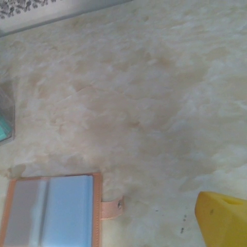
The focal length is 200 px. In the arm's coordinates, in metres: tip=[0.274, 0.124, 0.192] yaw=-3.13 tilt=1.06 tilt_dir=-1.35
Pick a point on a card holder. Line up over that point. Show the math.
Card holder: at (51, 211)
Where the gripper would land: (151, 233)
Gap right in the image ≈ -0.132 m
Gap up in the image ≈ 0.033 m
Image right, in the arm's axes = (cos(yaw), sin(yaw)) = (cos(-3.13), sin(-3.13)) = (-1.000, -0.012)
Image up, in the arm's axes = (-sin(yaw), cos(yaw)) = (0.012, -1.000)
Move = gap right * image right + gap up * image up = -0.132 * (-1.000, -0.012) + 0.033 * (0.012, -1.000) = (0.132, -0.031) m
Target = tip + move = (0.274, 0.124) + (0.132, -0.031) = (0.406, 0.093) m
Distance to move = sqrt(0.132^2 + (-0.031)^2) = 0.136 m
Lined up before moving (within 0.02 m)? 0.136 >= 0.02, so no
